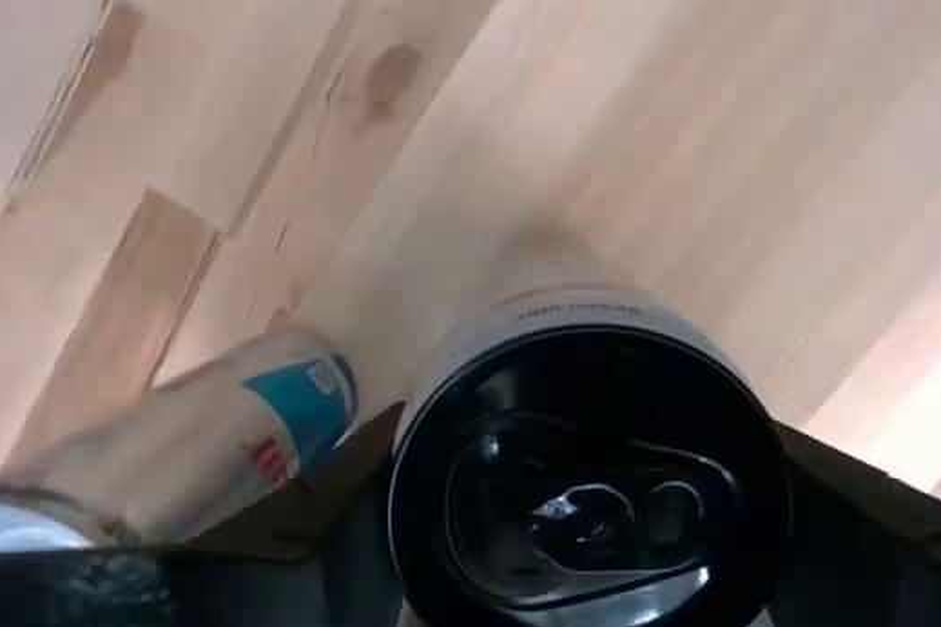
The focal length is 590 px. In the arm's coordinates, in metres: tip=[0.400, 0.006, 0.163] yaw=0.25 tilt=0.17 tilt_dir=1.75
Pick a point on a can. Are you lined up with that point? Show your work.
Can: pixel (588, 510)
Where the gripper would land: (586, 425)
Gap right in the image ~ -0.002 m
Gap up in the image ~ 0.000 m
Image right, in the arm's axes = (cos(yaw), sin(yaw)) = (cos(0.25), sin(0.25)) = (0.969, 0.247)
Image up, in the arm's axes = (-sin(yaw), cos(yaw)) = (-0.247, 0.969)
Move = gap right * image right + gap up * image up = -0.002 * (0.969, 0.247) + 0.000 * (-0.247, 0.969) = (-0.002, 0.000) m
New position = tip + move = (0.400, 0.006) + (-0.002, 0.000) = (0.398, 0.006) m
Distance to move = sqrt((-0.002)**2 + 0.000**2) = 0.002 m
Lined up (within 0.02 m)? 0.002 < 0.02, so yes
